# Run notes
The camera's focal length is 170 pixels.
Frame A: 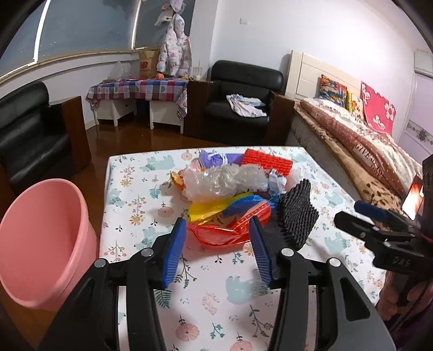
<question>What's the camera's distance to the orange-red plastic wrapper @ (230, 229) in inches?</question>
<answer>6.2 inches</answer>
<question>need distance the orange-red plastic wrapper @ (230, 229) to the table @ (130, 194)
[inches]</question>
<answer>6.9 inches</answer>
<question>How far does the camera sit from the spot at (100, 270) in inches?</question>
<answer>2.2 inches</answer>
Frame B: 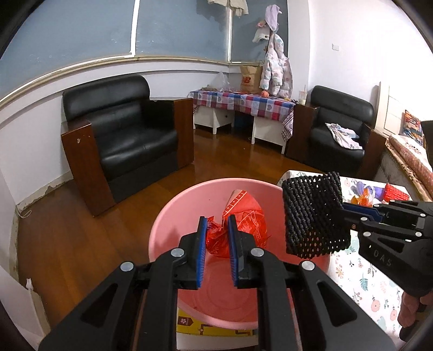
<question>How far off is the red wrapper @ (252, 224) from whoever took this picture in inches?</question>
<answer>5.5 inches</answer>
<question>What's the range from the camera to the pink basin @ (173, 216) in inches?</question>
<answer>8.8 inches</answer>
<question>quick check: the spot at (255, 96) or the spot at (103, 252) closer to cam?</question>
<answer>the spot at (103, 252)</answer>
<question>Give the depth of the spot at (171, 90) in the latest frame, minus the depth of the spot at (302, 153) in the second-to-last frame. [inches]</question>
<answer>48.2 inches</answer>
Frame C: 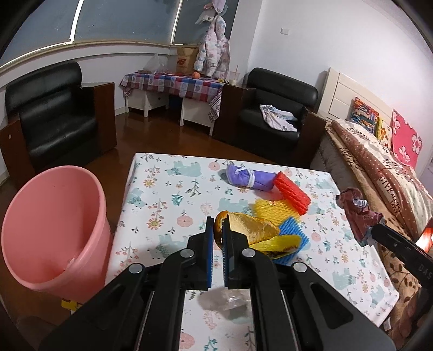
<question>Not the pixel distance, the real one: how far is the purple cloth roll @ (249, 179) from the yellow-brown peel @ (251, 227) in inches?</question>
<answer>6.9 inches</answer>
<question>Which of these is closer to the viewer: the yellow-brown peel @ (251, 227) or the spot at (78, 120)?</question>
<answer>the yellow-brown peel @ (251, 227)</answer>
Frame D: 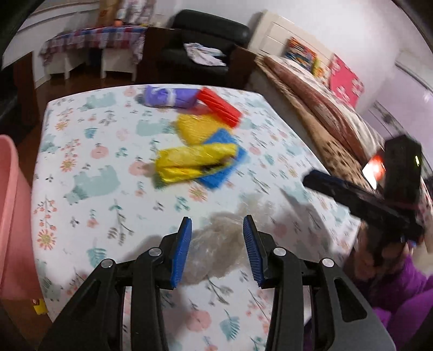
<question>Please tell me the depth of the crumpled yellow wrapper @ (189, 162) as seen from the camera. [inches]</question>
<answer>6.8 inches</answer>
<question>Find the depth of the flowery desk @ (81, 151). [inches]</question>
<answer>6.0 inches</answer>
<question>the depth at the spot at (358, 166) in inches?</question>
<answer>16.0 inches</answer>
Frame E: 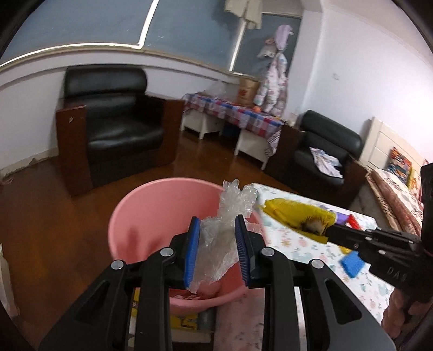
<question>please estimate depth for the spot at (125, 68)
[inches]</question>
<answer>41.9 inches</answer>
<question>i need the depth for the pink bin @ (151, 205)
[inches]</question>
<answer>10.8 inches</answer>
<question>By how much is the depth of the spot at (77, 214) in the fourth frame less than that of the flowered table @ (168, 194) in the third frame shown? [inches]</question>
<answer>6.0 inches</answer>
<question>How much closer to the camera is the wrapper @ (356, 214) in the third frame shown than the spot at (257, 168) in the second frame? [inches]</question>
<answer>48.2 inches</answer>
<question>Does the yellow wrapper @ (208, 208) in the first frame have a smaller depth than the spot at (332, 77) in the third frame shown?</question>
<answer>yes</answer>
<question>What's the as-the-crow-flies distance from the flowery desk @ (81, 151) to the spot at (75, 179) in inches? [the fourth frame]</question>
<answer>1.6 inches</answer>
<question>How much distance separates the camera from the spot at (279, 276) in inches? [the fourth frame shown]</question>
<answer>2.5 inches</answer>
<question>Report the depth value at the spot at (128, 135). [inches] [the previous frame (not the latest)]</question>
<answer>7.7 inches</answer>
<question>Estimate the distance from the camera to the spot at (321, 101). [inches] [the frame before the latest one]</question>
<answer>21.0 inches</answer>
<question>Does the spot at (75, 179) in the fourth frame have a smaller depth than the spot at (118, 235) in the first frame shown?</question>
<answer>yes</answer>
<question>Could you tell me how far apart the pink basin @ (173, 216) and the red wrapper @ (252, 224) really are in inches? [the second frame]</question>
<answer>4.9 inches</answer>
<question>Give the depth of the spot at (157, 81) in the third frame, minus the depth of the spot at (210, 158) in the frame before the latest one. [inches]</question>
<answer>49.5 inches</answer>
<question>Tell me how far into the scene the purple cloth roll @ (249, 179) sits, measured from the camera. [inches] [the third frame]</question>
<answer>12.1 inches</answer>
